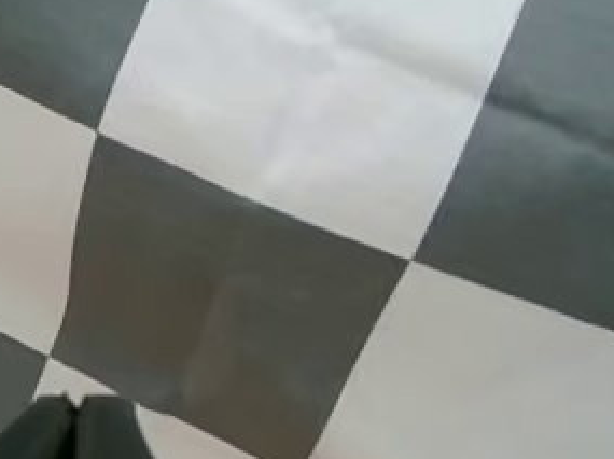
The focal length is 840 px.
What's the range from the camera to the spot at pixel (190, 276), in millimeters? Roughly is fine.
421

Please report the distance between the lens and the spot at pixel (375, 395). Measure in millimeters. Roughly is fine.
433

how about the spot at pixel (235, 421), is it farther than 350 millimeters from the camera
Yes

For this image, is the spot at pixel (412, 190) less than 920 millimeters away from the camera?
Yes

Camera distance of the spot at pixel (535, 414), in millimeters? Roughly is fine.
430

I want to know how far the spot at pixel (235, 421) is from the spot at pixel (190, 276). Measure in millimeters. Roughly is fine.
92

